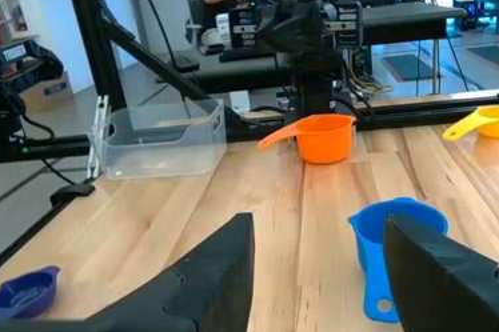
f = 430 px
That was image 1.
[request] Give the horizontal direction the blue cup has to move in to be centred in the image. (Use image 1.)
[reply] left
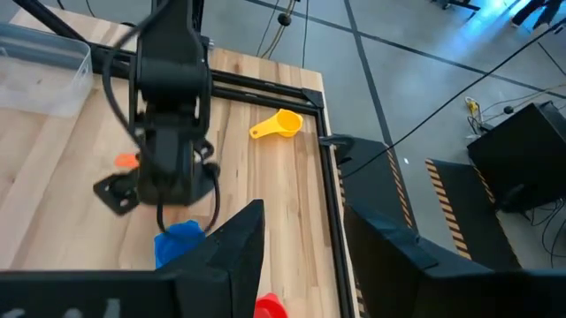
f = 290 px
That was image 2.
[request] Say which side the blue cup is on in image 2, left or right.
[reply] left
